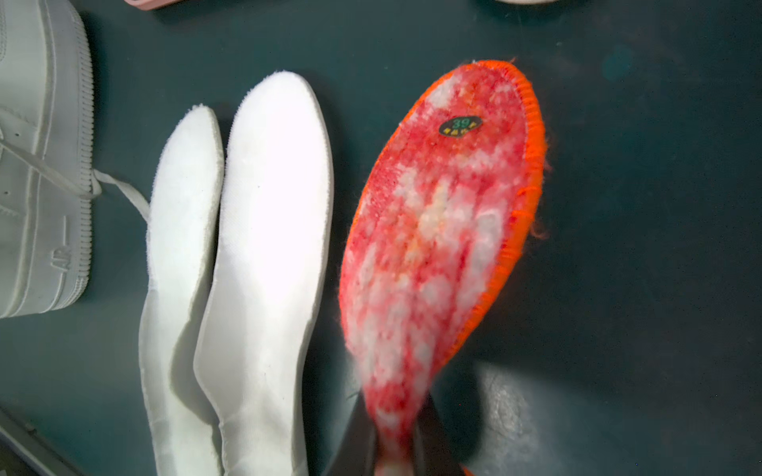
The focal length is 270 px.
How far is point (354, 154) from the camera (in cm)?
16.0
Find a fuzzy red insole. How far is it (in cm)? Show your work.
Location: (445, 206)
Opposite edges: (361, 382), (518, 70)
Span in the image = sqrt((518 - 361)^2 + (382 - 70)^2) = 349 px
Physical span: about 11.5 cm
Distance from the camera = focal length * physical span / span in the image = 270 * 11.5 / 349 = 8.9 cm
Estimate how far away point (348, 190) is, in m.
0.16
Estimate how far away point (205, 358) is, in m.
0.17
